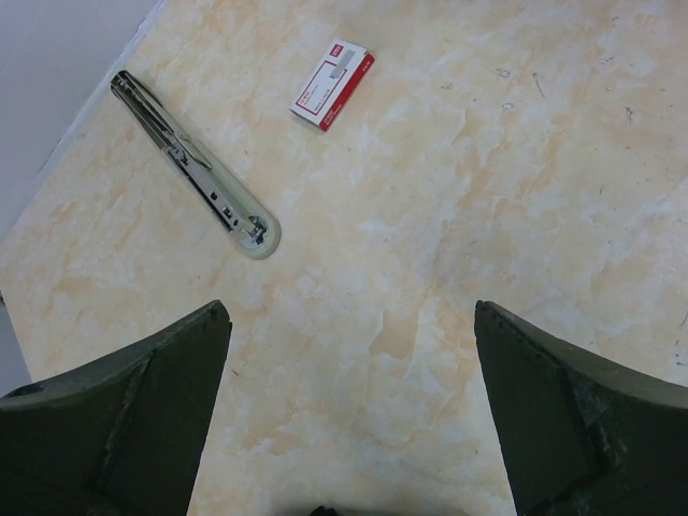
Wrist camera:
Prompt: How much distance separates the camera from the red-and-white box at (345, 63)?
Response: ~32.4 cm

